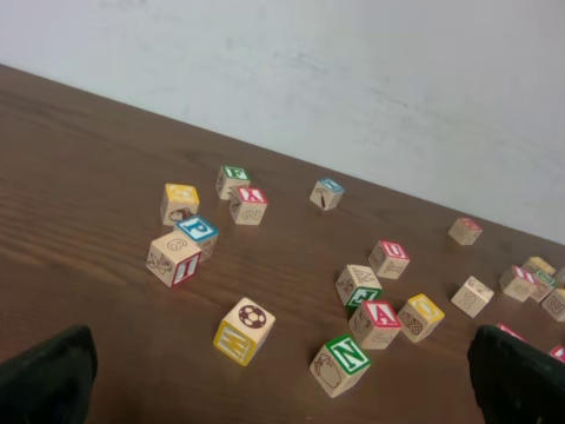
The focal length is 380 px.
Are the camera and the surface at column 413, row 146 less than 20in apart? no
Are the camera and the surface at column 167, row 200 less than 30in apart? yes
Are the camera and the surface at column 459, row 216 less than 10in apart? no
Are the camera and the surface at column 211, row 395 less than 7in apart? no
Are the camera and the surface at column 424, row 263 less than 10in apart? no
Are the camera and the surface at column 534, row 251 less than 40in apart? yes
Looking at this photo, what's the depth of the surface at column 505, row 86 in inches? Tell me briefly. About 22.9in from the camera.
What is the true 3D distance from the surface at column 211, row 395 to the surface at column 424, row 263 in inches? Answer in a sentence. I get 13.3in.
